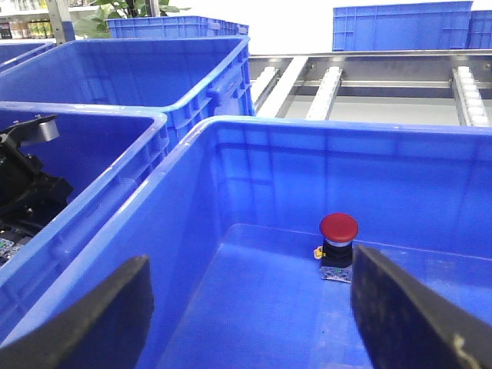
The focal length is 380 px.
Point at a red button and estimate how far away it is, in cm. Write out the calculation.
Pixel: (339, 227)
Opposite edges: (320, 227), (357, 227)
Span in the image = 357 - 320 = 37 px
True span ≈ 3.6 cm
Distance from the camera = focal length * true span / span in the image = 380 * 3.6 / 37 = 37.0 cm
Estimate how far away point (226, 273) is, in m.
0.438
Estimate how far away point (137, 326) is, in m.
0.103
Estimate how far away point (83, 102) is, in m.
0.843
